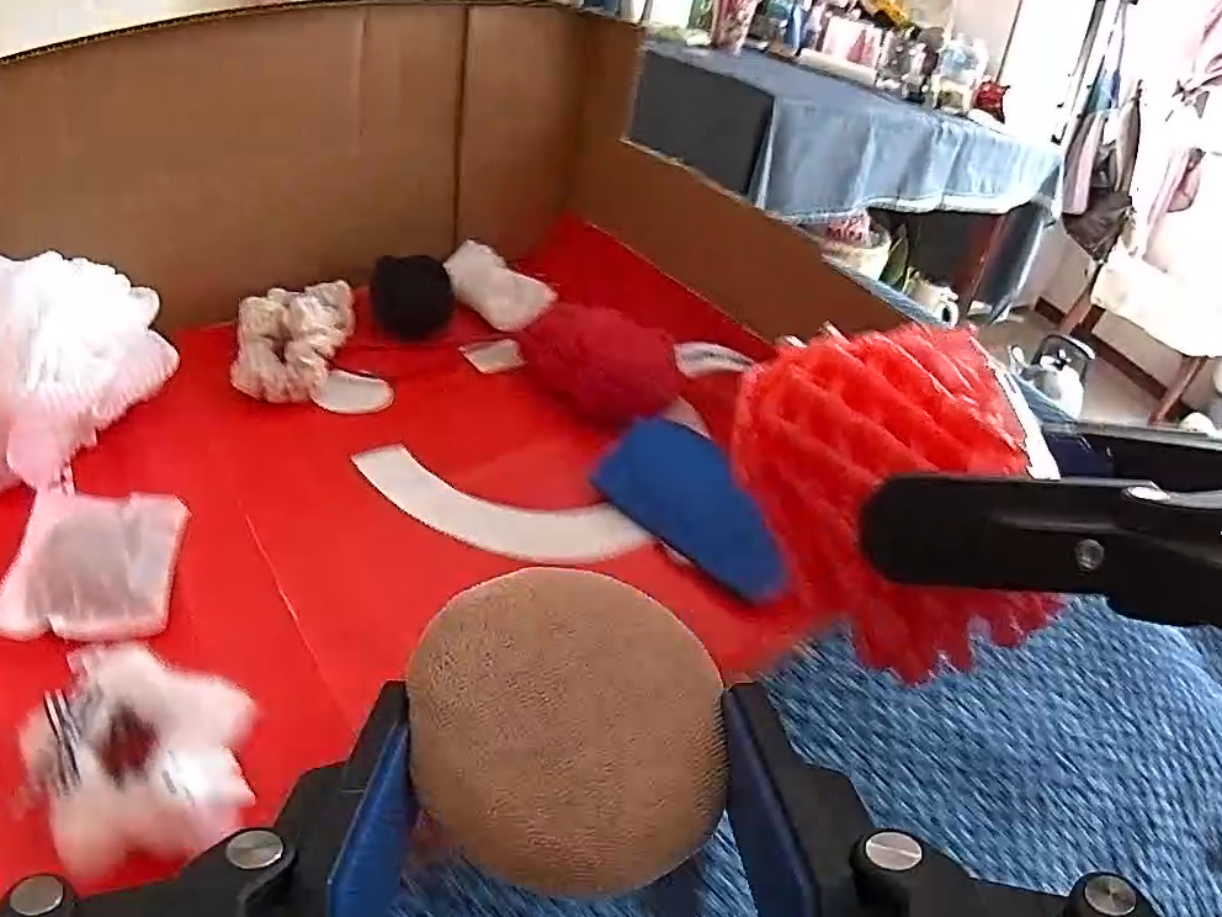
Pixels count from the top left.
would the tan ball near x=564, y=710 be more than 9.2 centimetres across
No
Please compute the straight-line distance between the tan ball near x=564, y=710 and the black yarn ball near x=414, y=303. Report lengths in centimeters. Leave out the unit.
24.0
